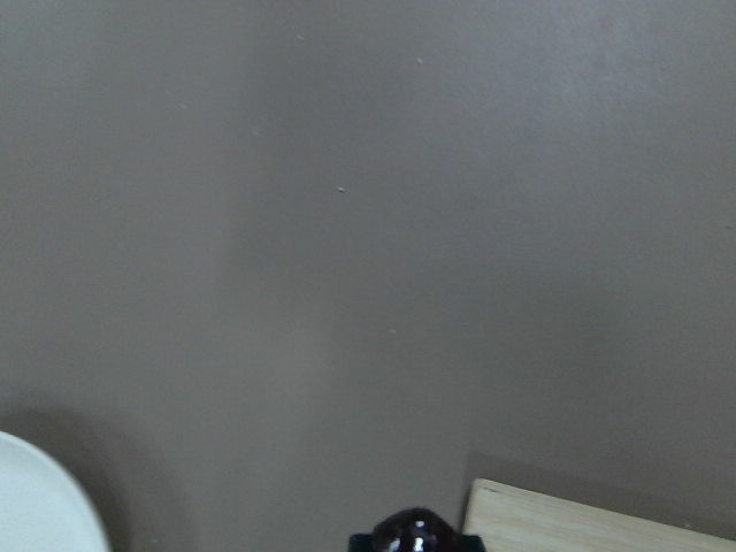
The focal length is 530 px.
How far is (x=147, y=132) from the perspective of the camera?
35.2 cm

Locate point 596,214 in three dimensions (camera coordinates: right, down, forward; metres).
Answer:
(0.134, -0.035, 0.315)

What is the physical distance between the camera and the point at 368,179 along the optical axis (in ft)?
1.09

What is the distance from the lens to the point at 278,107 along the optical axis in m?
0.34

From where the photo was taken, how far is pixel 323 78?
34.2cm

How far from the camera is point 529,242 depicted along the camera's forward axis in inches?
12.49

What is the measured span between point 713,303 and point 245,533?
303 millimetres

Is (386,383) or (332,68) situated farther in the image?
(332,68)

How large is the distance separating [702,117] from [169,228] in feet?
1.09

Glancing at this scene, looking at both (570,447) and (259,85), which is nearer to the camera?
(570,447)

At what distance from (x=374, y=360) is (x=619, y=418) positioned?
0.14m

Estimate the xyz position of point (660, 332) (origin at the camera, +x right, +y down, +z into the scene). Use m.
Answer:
(0.166, 0.034, 0.304)

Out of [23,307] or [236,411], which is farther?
[23,307]

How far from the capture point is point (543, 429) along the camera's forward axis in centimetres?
30.5

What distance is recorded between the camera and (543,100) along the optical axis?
1.067ft

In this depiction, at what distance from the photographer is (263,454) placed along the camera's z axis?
1.050 ft

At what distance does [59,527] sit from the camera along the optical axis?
1.057ft

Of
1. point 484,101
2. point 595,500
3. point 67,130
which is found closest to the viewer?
point 595,500

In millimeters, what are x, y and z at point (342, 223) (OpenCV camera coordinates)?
(-17, -32, 331)

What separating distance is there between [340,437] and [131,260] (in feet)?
0.57

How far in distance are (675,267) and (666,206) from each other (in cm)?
3.6

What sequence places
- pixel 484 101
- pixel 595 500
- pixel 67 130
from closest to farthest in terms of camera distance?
pixel 595 500 → pixel 484 101 → pixel 67 130

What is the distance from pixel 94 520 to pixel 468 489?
8.41 inches
